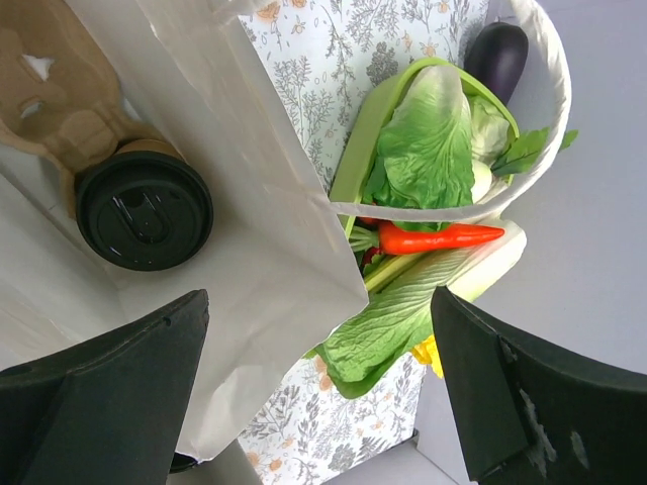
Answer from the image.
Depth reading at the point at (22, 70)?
0.282 m.
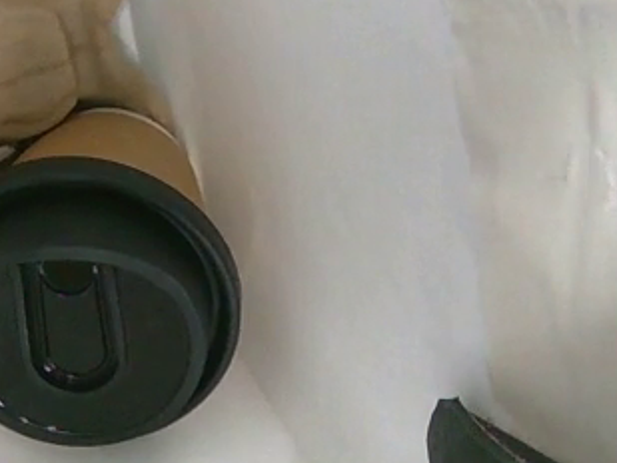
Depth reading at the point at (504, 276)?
0.119 m.
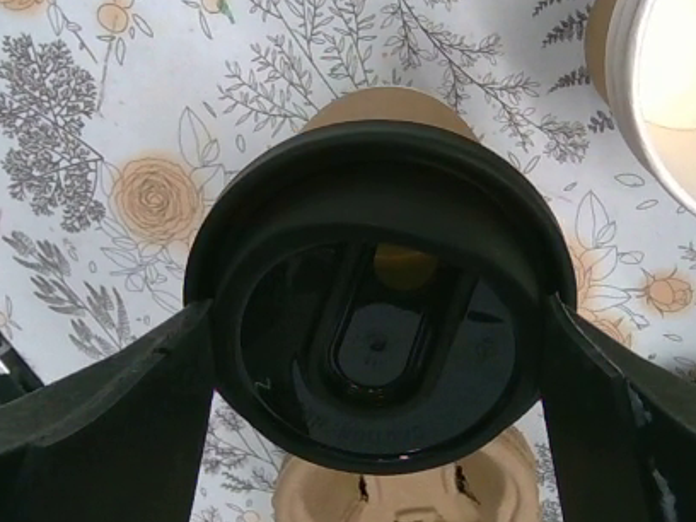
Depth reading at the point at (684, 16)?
0.217 m.
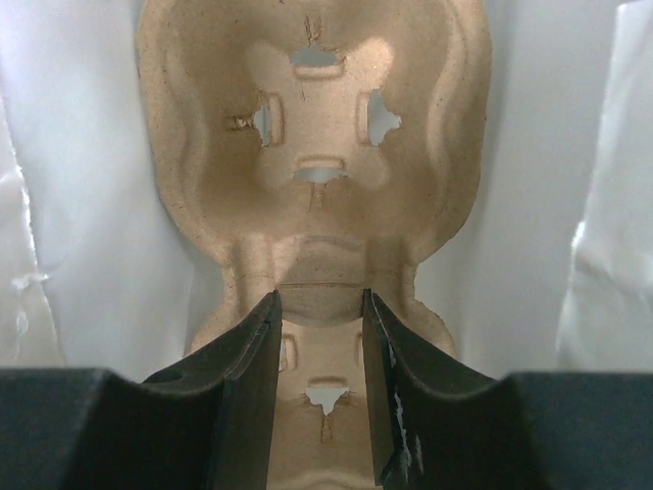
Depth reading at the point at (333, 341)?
0.149 m.
